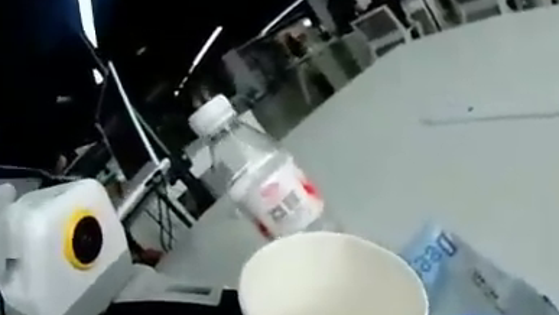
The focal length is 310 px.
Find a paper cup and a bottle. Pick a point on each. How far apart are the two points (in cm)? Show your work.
Paper cup: pixel (334, 307), depth ≈ 9.8 cm
Bottle: pixel (256, 174), depth ≈ 20.7 cm
Gap across the image ≈ 7.3 cm
Depth gap = 20.7 − 9.8 = 10.9 cm
Distance = √(gap across the image² + depth gap²) = √(7.3² + 10.9²) = 13.1 cm
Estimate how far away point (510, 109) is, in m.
0.301
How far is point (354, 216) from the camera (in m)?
0.322
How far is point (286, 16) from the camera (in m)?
4.381
